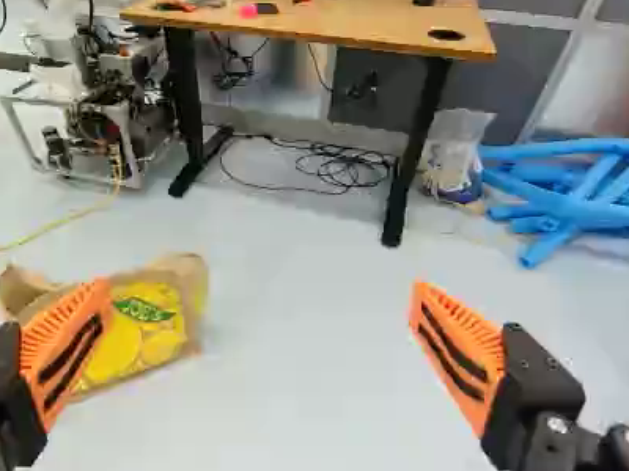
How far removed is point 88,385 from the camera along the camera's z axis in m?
0.885

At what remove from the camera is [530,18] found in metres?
1.321

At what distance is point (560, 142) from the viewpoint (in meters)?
1.505

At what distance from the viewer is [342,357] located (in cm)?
108.2

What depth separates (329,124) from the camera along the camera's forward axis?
1.755 m

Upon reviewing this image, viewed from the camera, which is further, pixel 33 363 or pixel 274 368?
pixel 274 368

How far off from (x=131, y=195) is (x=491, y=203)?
1.441 m

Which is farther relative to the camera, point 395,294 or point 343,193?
point 343,193

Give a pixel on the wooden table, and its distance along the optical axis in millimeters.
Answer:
(362,19), 1066 millimeters

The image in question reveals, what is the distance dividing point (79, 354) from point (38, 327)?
1.9 cm

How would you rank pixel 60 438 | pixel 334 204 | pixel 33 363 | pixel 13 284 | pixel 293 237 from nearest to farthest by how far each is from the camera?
pixel 33 363, pixel 13 284, pixel 60 438, pixel 293 237, pixel 334 204

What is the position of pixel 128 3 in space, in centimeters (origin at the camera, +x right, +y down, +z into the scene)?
(-66.0, -82.8, 120.7)

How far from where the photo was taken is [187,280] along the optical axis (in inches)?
34.21

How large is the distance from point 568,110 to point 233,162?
1325 mm

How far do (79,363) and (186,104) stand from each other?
1390mm

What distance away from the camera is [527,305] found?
1285mm

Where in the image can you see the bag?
(153,325)

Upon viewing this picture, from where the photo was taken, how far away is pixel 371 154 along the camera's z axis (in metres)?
1.816

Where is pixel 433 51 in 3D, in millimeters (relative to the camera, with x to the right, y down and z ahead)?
(290, -458, 950)
